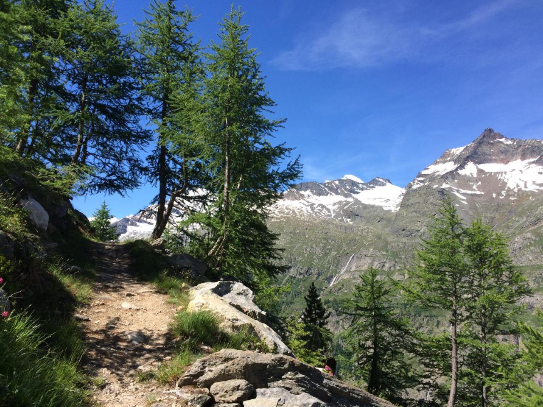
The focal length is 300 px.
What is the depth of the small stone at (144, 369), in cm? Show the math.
Endpoints: (136, 369), (151, 367)
Physical size ~ 28.0 cm
Apparent size = sqrt((151 - 136)**2 + (369 - 367)**2) = 15 px
Distance = focal length * physical size / apparent size = 300 * 28.0 / 15 = 560.0 cm
